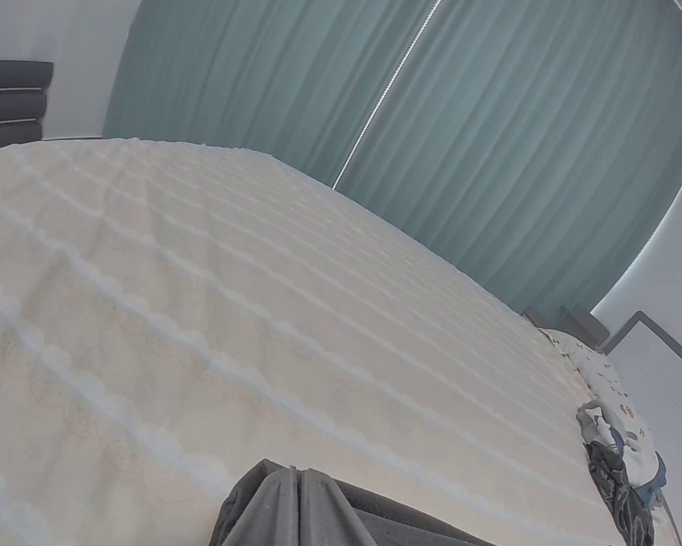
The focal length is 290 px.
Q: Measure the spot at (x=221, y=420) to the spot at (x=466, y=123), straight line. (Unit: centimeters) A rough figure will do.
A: Around 160 cm, point to point.
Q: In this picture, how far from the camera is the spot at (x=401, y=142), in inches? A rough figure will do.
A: It's 56 in away.
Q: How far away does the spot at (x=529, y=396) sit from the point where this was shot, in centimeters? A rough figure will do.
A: That's 48 cm.
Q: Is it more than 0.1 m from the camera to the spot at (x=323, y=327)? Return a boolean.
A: True
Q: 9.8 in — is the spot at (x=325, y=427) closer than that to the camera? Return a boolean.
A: True
